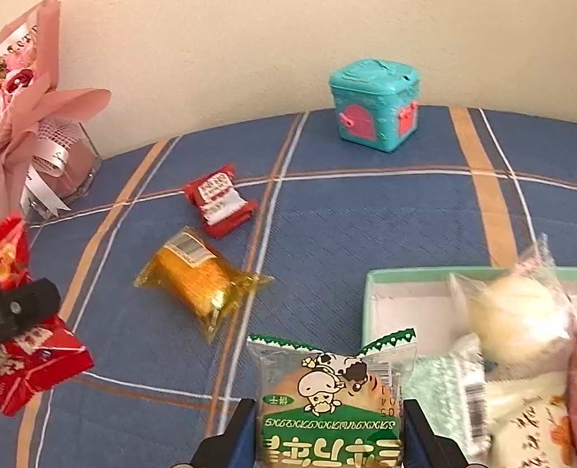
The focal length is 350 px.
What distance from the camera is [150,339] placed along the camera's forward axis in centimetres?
27.2

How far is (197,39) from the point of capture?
0.449m

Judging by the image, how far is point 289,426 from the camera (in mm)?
98

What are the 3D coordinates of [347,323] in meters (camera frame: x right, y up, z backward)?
(0.042, -0.063, -0.237)

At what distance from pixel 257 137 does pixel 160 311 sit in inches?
10.17

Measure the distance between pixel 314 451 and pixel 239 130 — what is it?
1.472ft

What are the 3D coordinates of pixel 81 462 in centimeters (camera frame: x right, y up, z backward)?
(-18.4, -17.6, -20.5)

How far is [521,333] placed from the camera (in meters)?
0.156

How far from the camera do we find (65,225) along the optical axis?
45.9 cm

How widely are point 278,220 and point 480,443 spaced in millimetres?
248

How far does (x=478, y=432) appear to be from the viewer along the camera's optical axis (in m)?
0.141

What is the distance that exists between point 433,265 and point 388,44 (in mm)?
332

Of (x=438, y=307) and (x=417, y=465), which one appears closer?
(x=417, y=465)

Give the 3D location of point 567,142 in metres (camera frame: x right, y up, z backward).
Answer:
(0.348, 0.148, -0.333)

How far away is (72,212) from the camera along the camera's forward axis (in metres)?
0.476

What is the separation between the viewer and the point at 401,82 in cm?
31.5

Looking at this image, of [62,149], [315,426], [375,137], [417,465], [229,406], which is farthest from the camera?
[62,149]

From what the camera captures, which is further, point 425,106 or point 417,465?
point 425,106

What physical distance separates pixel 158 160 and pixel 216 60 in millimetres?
173

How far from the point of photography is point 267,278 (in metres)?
0.282

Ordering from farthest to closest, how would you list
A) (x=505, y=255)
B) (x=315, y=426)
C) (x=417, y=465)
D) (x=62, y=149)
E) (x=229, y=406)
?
(x=62, y=149) → (x=505, y=255) → (x=229, y=406) → (x=315, y=426) → (x=417, y=465)

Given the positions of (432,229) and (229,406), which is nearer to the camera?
(229,406)

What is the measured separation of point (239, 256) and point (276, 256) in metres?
0.036
